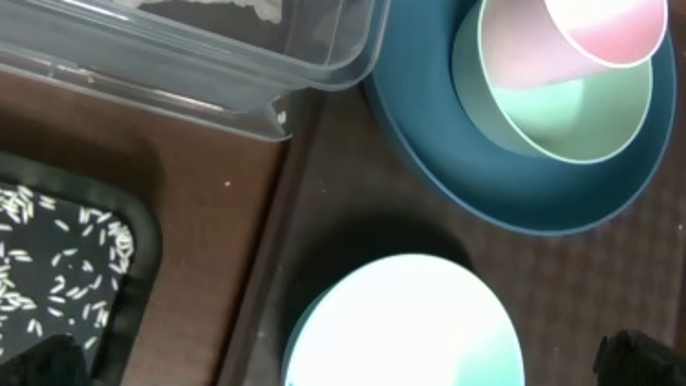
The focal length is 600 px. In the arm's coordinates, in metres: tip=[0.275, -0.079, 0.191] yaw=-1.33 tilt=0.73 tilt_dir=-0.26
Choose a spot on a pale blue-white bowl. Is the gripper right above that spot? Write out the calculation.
Pale blue-white bowl: pixel (401, 372)
Spot straight below the gripper: (168, 291)
Offset right in the picture ≈ 0.118 m
Offset up in the picture ≈ -0.042 m
Picture right, in the arm's axes = (cos(yaw), sin(yaw)) = (cos(-1.33), sin(-1.33)) = (0.238, -0.971)
Picture up, in the arm's axes = (-sin(yaw), cos(yaw)) = (0.971, 0.238)
Move = offset right * picture right + offset up * picture up = 0.118 * (0.238, -0.971) + (-0.042) * (0.971, 0.238) = (-0.013, -0.125) m
New position = tip + move = (0.275, -0.079) + (-0.013, -0.125) = (0.262, -0.204) m
Distance to move = sqrt((-0.013)^2 + (-0.125)^2) = 0.126 m
Lined up (within 0.02 m)? 0.126 >= 0.02, so no
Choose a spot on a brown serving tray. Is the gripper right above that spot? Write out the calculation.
Brown serving tray: pixel (664, 264)
Spot straight below the gripper: (168, 291)
Offset right in the picture ≈ 0.317 m
Offset up in the picture ≈ 0.013 m
Picture right, in the arm's axes = (cos(yaw), sin(yaw)) = (cos(-1.33), sin(-1.33)) = (0.238, -0.971)
Picture up, in the arm's axes = (-sin(yaw), cos(yaw)) = (0.971, 0.238)
Move = offset right * picture right + offset up * picture up = 0.317 * (0.238, -0.971) + 0.013 * (0.971, 0.238) = (0.088, -0.305) m
New position = tip + move = (0.275, -0.079) + (0.088, -0.305) = (0.363, -0.384) m
Distance to move = sqrt(0.088^2 + (-0.305)^2) = 0.317 m
Lined up (within 0.02 m)? 0.317 >= 0.02, so no
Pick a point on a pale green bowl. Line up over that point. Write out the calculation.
Pale green bowl: pixel (575, 108)
Spot straight below the gripper: (168, 291)
Offset right in the picture ≈ 0.224 m
Offset up in the picture ≈ 0.105 m
Picture right, in the arm's axes = (cos(yaw), sin(yaw)) = (cos(-1.33), sin(-1.33)) = (0.238, -0.971)
Picture up, in the arm's axes = (-sin(yaw), cos(yaw)) = (0.971, 0.238)
Move = offset right * picture right + offset up * picture up = 0.224 * (0.238, -0.971) + 0.105 * (0.971, 0.238) = (0.155, -0.193) m
New position = tip + move = (0.275, -0.079) + (0.155, -0.193) = (0.430, -0.272) m
Distance to move = sqrt(0.155^2 + (-0.193)^2) = 0.248 m
Already lined up (within 0.02 m)? 0.248 >= 0.02, so no
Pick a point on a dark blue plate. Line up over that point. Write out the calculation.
Dark blue plate: pixel (436, 42)
Spot straight below the gripper: (168, 291)
Offset right in the picture ≈ 0.140 m
Offset up in the picture ≈ 0.139 m
Picture right, in the arm's axes = (cos(yaw), sin(yaw)) = (cos(-1.33), sin(-1.33)) = (0.238, -0.971)
Picture up, in the arm's axes = (-sin(yaw), cos(yaw)) = (0.971, 0.238)
Move = offset right * picture right + offset up * picture up = 0.140 * (0.238, -0.971) + 0.139 * (0.971, 0.238) = (0.168, -0.103) m
New position = tip + move = (0.275, -0.079) + (0.168, -0.103) = (0.443, -0.182) m
Distance to move = sqrt(0.168^2 + (-0.103)^2) = 0.197 m
Already lined up (within 0.02 m)? 0.197 >= 0.02, so no
